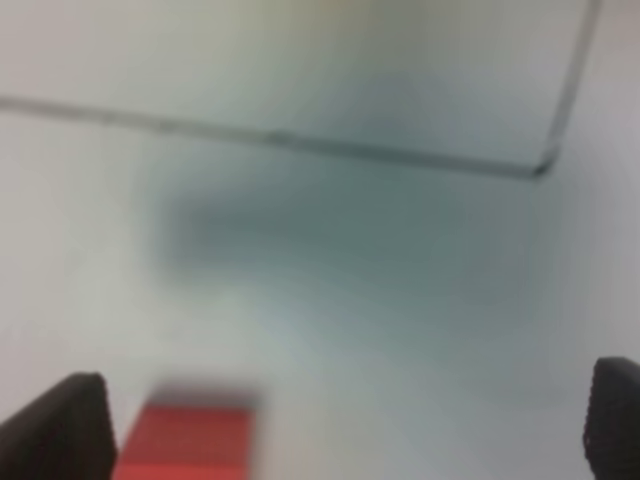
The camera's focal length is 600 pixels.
- What depth does the camera see the spot at column 557, row 370 at? Report lengths in centimetres. Roughly is fine.
- roughly 23 cm
- distance from camera to the spot at column 175, row 187? Report lengths in centimetres. Roughly is fine.
- roughly 23 cm
- Based on this photo, what's the distance between the spot at column 25, row 279 and the spot at column 557, row 370? Report lengths in centimetres. Roughly is fine.
- roughly 21 cm
